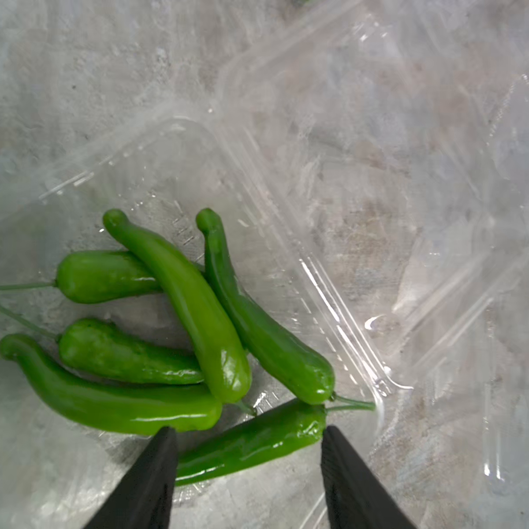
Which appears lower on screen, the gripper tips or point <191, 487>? point <191, 487>
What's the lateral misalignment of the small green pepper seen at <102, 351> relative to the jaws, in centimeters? 6.3 cm to the left
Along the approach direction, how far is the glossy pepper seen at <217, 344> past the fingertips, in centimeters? approx. 4.0 cm
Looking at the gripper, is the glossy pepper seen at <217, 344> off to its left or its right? left
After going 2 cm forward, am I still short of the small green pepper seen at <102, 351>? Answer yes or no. yes
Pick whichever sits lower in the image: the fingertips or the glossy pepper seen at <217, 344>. the fingertips
